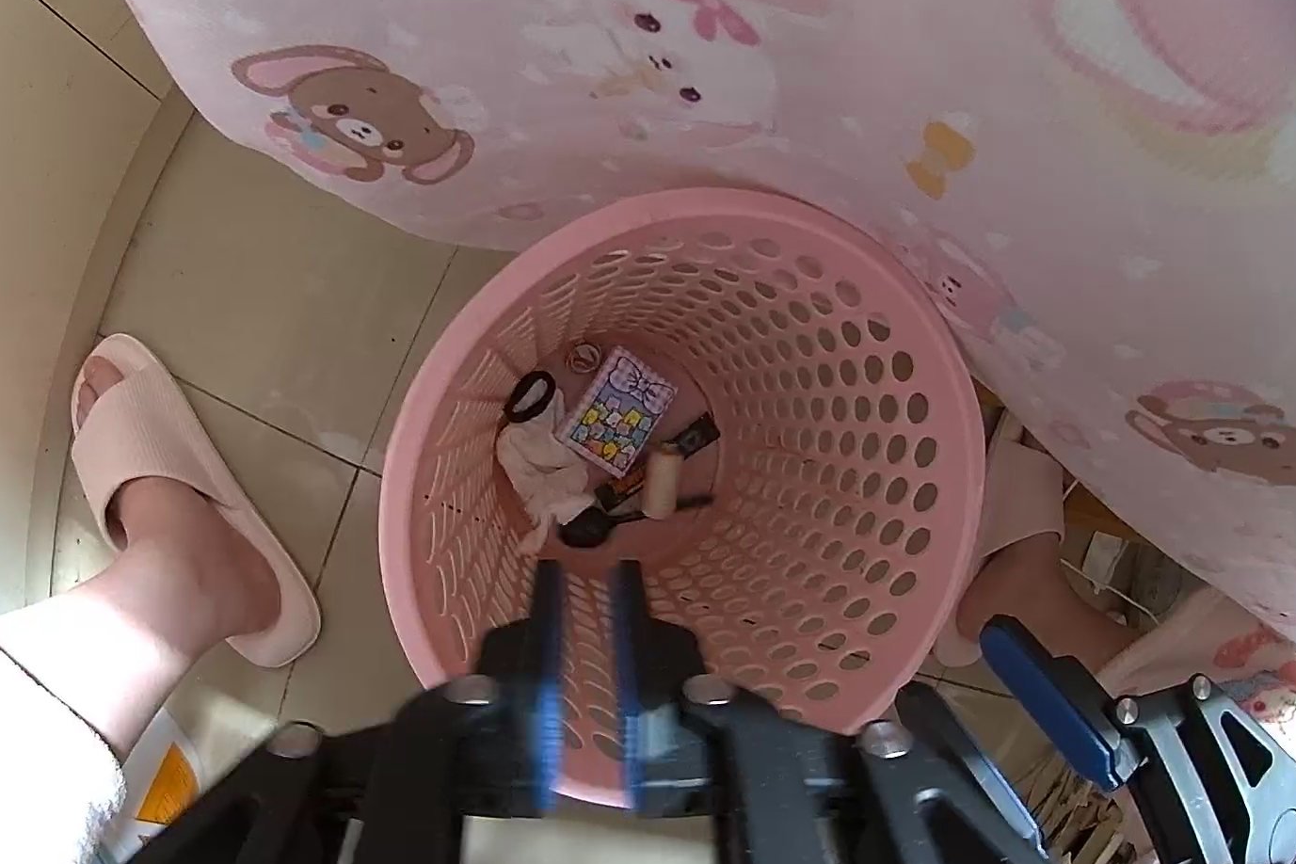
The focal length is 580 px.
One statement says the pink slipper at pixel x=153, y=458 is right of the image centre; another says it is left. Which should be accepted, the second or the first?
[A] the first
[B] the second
[B]
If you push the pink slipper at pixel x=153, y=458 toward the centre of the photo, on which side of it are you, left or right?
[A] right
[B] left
[B]
